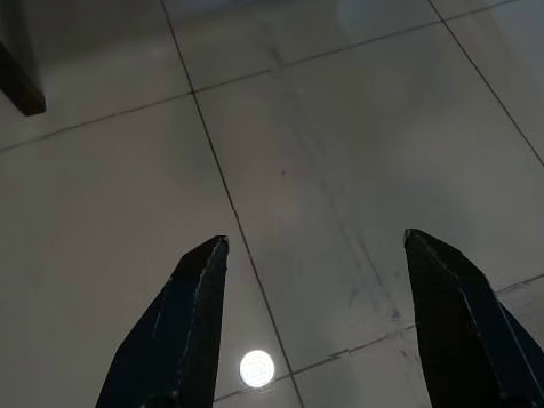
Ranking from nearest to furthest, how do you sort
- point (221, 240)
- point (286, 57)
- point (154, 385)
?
point (154, 385), point (221, 240), point (286, 57)

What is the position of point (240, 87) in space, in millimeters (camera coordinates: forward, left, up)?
(900, 60, 228)

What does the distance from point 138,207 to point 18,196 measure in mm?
223

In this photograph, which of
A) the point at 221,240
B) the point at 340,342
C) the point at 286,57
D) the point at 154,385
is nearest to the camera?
the point at 154,385

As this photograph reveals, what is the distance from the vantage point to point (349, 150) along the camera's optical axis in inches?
32.98

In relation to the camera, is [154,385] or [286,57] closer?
[154,385]

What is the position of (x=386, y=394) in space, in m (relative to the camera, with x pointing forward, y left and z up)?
(0.669, -0.165, -0.272)

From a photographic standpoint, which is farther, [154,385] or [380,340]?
[380,340]

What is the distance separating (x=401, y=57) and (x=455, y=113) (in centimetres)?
15.9

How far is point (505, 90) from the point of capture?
881mm

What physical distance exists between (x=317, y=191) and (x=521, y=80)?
0.471 metres

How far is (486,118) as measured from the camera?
0.858m

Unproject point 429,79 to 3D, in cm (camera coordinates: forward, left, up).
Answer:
(89.6, -30.8, 24.4)

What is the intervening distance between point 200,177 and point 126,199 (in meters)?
0.133

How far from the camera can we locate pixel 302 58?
0.923m

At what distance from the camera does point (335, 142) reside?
0.845 m

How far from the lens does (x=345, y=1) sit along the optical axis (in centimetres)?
98.4

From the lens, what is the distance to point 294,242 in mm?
770

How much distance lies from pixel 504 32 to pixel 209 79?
61.1 centimetres

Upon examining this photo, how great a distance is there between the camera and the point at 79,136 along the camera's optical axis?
86.9 centimetres

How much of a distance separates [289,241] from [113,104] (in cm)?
43.6

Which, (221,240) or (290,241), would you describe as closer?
(221,240)

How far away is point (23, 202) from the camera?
2.708 ft
